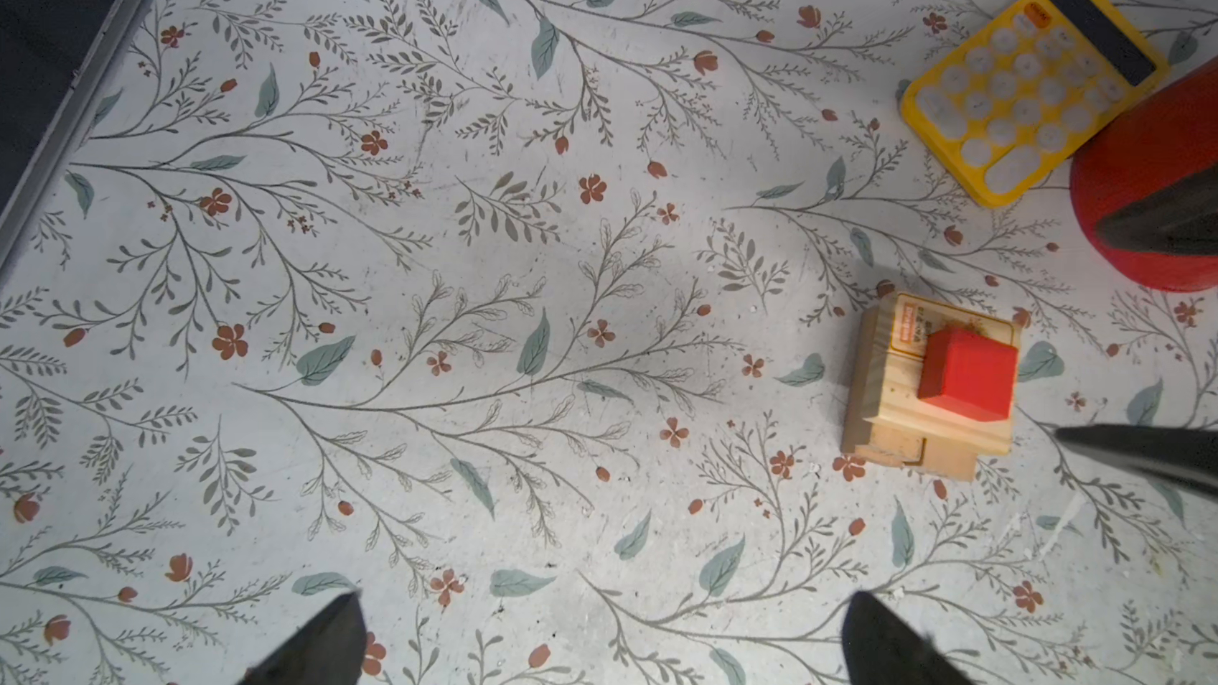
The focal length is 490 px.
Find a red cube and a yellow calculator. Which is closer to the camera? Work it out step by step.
Red cube: pixel (968, 365), depth: about 20.5 cm
Yellow calculator: pixel (1059, 65), depth: about 28.6 cm
Compare the depths: 20.5 < 28.6
Closer: red cube
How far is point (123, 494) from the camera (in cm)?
24.1
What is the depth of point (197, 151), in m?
0.276
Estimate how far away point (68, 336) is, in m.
0.254
